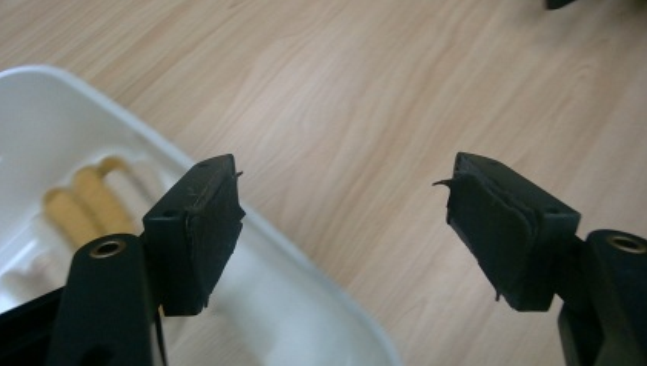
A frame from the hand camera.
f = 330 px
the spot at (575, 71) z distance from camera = 12 inches.
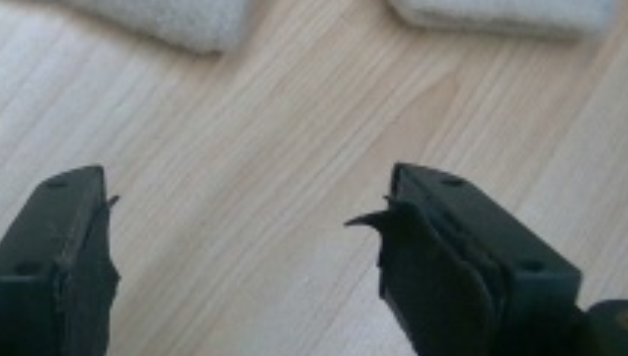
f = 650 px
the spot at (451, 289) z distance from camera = 4 inches.
